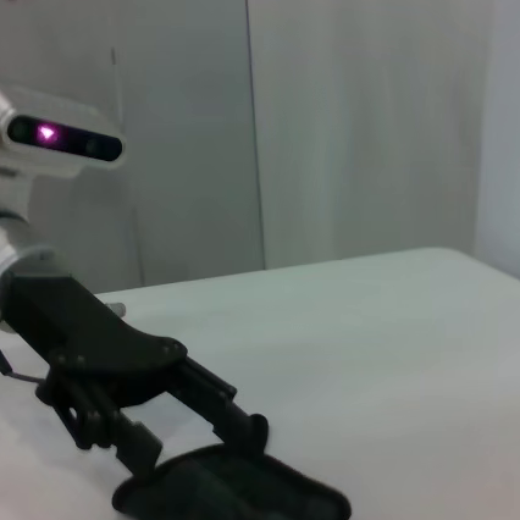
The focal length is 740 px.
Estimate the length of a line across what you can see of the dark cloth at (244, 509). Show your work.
Physical span ≈ 13.2 cm
Edges: (117, 509), (350, 509)
Apparent span = 350 - 117 = 233 px
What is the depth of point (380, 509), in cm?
41.6
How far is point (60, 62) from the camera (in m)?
1.653
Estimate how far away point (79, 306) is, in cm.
41.5
